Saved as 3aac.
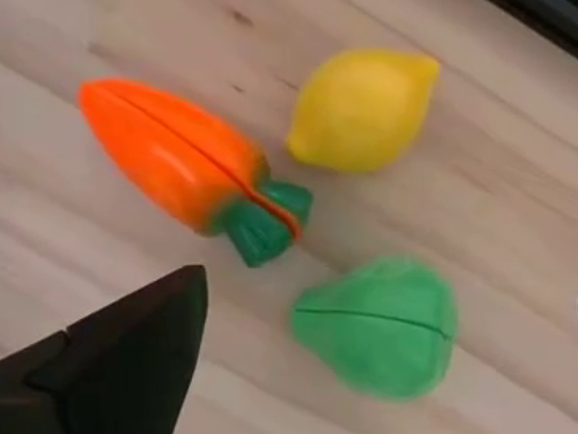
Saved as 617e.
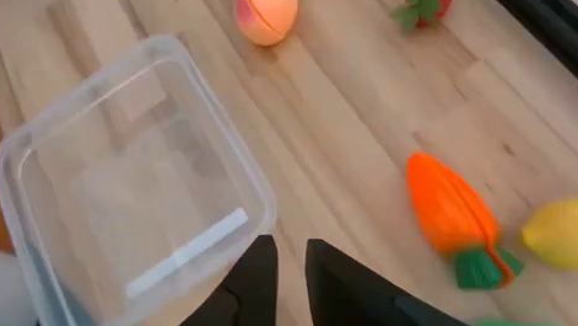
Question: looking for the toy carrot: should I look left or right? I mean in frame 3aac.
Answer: left

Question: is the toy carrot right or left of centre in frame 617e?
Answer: right

